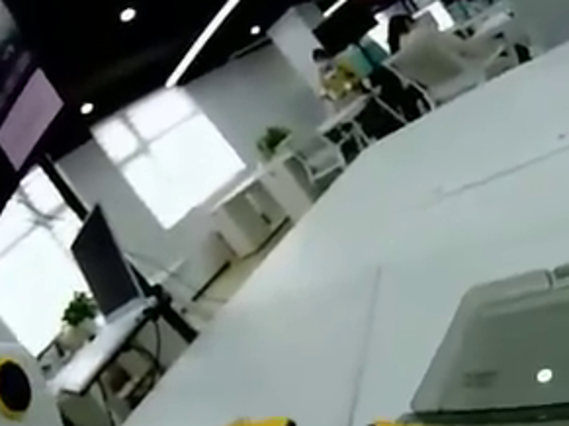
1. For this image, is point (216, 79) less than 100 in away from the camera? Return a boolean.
False
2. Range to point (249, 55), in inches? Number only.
234.3
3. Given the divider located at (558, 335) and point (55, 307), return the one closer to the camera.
divider located at (558, 335)
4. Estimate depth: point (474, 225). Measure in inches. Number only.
16.3
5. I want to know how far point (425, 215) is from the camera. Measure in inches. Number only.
20.7
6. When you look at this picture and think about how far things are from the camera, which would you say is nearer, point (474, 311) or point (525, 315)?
point (525, 315)
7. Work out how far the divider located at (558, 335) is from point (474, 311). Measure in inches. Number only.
2.9
